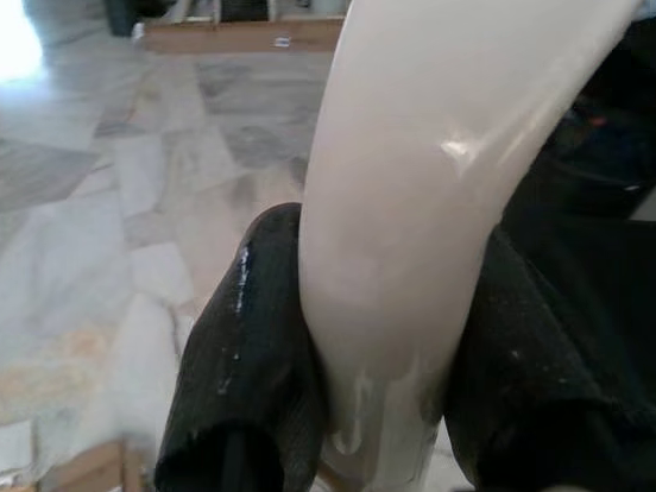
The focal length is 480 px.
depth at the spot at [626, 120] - 968 millimetres
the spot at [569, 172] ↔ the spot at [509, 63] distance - 913 millimetres
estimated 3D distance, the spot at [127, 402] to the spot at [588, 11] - 870 millimetres
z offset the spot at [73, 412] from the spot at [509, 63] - 704 millimetres
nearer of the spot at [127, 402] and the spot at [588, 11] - the spot at [588, 11]
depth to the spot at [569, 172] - 891 millimetres
